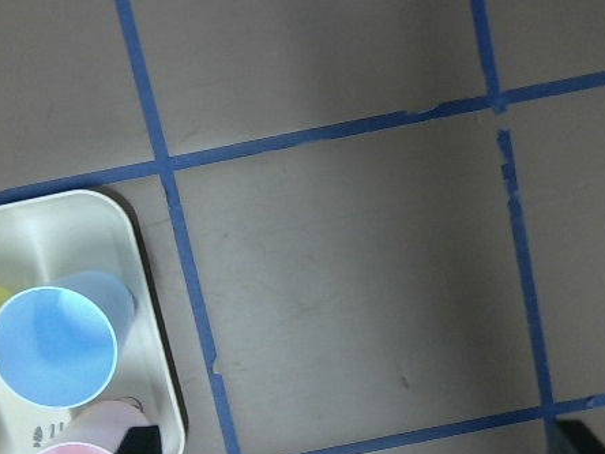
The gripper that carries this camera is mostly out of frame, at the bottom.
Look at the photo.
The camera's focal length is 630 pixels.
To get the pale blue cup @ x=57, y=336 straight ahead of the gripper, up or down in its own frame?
Down.
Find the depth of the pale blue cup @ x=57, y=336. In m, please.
0.444 m.
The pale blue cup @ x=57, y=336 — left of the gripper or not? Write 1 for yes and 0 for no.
1
